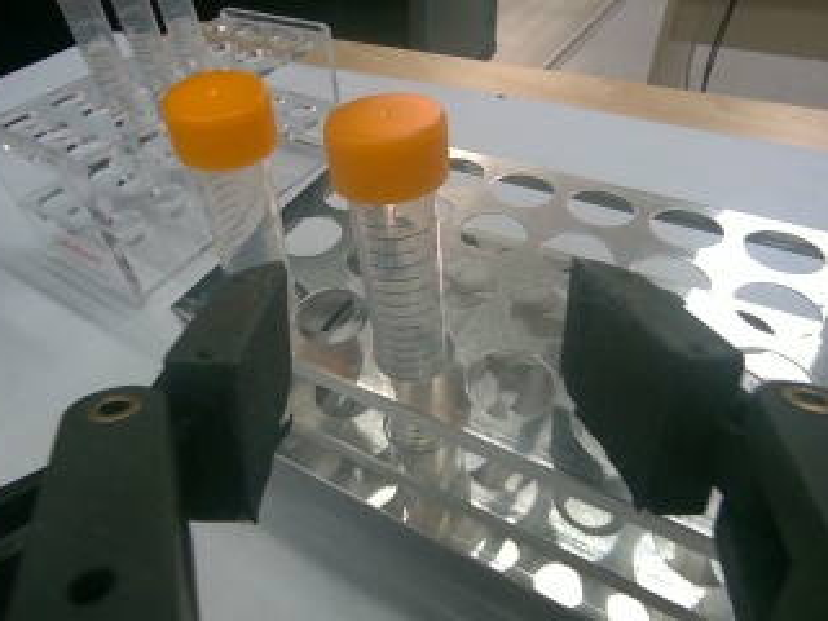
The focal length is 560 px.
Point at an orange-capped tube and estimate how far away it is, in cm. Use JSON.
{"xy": [386, 133], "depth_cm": 8.9}
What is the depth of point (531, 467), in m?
0.108
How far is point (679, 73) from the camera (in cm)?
134.3
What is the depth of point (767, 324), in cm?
12.5
